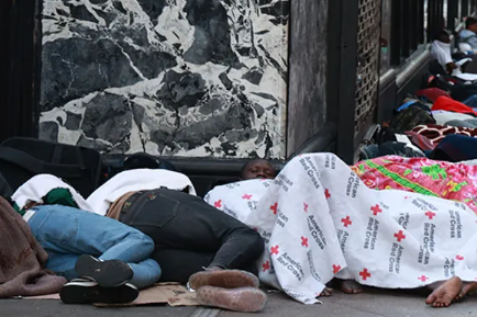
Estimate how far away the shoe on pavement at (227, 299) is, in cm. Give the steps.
Edge pixels: (195, 298), (267, 300)
Real size ~ 30.3 cm
Apparent size = sqrt((267 - 195)**2 + (300 - 298)**2) = 72 px
Focal length ~ 1440 px
Distance from the camera = focal length * real size / apparent size = 1440 * 30.3 / 72 = 606.0 cm
